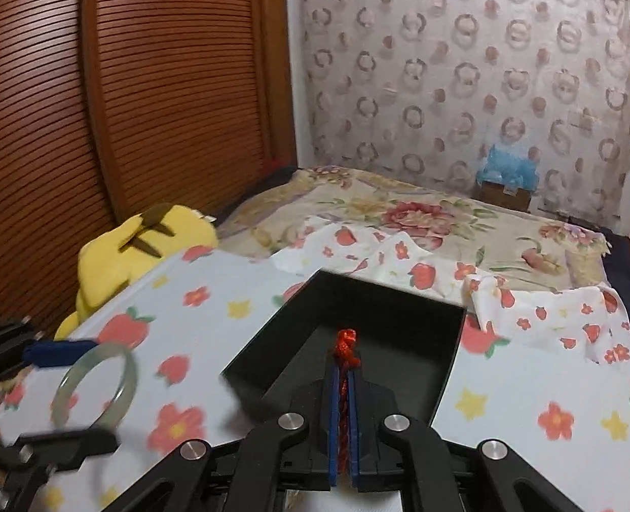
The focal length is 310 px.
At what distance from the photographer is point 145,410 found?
0.722ft

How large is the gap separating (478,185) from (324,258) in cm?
135.7

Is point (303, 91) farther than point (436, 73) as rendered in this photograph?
Yes

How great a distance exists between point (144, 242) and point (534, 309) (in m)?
0.924

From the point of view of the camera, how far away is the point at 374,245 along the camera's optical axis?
0.898m

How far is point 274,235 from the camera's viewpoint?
973 mm

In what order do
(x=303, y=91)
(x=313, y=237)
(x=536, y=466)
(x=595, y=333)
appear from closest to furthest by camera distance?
(x=536, y=466), (x=595, y=333), (x=313, y=237), (x=303, y=91)

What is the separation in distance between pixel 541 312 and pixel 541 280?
0.665ft

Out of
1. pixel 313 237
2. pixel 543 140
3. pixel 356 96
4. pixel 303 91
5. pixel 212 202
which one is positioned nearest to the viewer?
pixel 313 237

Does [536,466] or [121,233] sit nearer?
[536,466]

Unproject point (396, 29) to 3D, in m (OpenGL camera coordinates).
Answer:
(0.462, 1.444, -1.535)

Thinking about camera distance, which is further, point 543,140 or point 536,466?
point 543,140

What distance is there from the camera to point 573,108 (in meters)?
1.184

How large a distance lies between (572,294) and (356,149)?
5.866 ft

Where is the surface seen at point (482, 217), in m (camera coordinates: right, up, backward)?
(0.625, 0.158, -1.054)

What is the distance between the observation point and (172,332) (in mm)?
303

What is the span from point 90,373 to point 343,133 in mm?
2153

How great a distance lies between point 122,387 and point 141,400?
143 millimetres

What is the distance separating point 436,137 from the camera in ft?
5.848

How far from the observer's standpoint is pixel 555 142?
4.462 feet

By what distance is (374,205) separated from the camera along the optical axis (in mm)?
1208

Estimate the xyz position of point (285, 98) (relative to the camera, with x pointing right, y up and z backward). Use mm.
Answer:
(-229, 1116, -2004)

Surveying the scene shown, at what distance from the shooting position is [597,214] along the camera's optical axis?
51.99 inches
